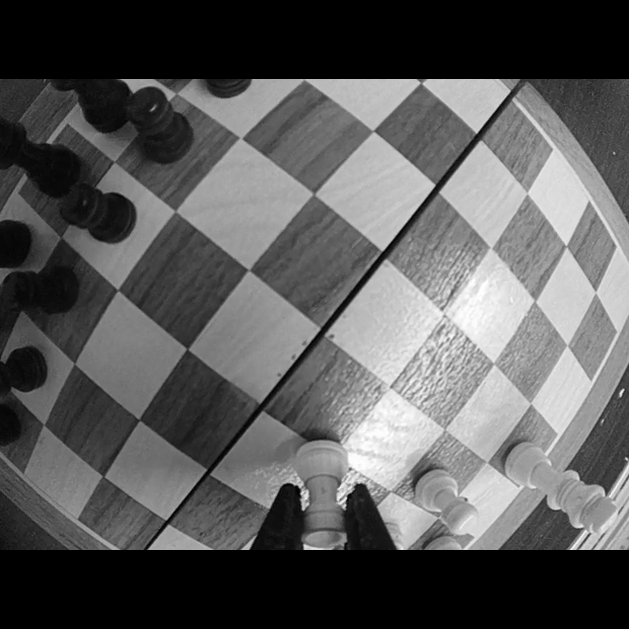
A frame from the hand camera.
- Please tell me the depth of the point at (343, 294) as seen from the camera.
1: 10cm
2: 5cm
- 1
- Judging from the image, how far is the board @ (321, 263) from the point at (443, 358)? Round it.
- 5cm
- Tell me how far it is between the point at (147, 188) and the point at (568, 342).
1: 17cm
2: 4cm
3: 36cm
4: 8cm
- 1
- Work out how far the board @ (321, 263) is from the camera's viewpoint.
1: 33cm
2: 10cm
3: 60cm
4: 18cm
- 2
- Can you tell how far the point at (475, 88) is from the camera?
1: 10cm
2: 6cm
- 1
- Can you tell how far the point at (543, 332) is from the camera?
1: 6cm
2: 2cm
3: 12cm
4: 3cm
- 3
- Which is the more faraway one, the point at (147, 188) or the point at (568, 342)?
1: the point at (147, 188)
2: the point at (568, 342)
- 2
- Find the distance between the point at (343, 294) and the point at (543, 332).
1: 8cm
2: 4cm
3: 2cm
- 1
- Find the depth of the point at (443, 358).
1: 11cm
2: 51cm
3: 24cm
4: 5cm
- 1
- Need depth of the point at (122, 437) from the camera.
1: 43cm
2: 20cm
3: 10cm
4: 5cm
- 3
